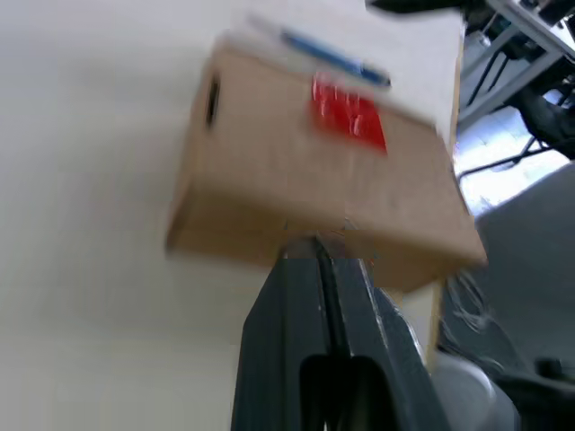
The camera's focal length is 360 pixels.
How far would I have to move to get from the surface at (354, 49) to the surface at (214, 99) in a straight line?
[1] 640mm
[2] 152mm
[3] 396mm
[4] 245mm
[4]
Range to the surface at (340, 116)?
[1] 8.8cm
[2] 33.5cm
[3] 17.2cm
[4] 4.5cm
[3]
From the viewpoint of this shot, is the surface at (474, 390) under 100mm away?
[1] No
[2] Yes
[1]
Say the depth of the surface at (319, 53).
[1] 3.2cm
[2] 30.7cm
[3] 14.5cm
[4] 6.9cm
[2]
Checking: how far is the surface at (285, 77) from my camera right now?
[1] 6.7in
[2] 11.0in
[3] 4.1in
[1]
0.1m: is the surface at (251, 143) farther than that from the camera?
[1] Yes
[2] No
[1]
